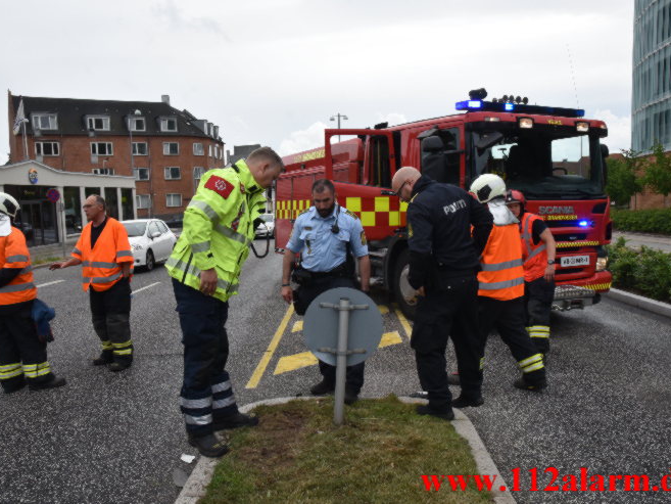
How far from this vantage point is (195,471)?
133 inches

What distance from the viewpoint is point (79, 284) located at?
13.0 metres

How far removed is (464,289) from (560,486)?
1416 mm

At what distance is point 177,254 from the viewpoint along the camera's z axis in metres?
3.66

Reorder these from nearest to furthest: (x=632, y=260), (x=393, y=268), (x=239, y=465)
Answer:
(x=239, y=465) < (x=393, y=268) < (x=632, y=260)

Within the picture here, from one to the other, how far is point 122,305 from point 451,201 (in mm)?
3647

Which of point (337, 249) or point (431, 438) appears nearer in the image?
point (431, 438)

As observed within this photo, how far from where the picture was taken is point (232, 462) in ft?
11.3

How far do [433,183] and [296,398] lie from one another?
199 cm

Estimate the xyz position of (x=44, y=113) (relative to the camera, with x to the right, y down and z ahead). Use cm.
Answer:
(-2702, -1280, 5225)

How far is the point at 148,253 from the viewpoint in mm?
15723

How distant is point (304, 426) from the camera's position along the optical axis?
3.93m

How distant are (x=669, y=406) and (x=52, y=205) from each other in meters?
31.3

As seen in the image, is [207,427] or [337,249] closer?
[207,427]

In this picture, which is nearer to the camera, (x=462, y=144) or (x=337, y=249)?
(x=337, y=249)

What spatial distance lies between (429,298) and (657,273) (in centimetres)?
624

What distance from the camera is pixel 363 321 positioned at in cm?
385

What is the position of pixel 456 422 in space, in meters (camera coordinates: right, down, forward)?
(0.86, 1.22, 4.04)

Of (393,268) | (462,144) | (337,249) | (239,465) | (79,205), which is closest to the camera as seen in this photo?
(239,465)

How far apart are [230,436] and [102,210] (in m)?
3.18

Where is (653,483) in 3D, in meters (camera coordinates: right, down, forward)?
(1.89, 1.37, 3.36)

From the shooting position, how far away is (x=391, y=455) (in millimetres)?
3435

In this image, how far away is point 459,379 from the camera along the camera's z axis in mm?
5020
